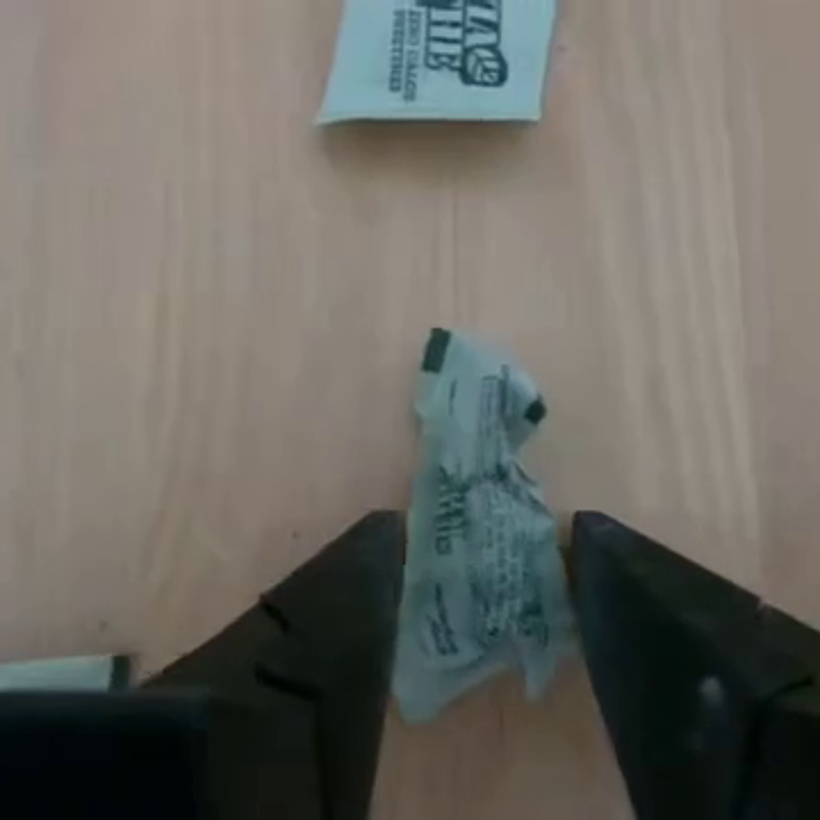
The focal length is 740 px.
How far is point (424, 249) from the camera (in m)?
0.119
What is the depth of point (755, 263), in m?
0.120
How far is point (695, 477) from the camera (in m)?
0.114
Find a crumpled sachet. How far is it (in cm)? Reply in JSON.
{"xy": [479, 493], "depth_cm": 10.8}
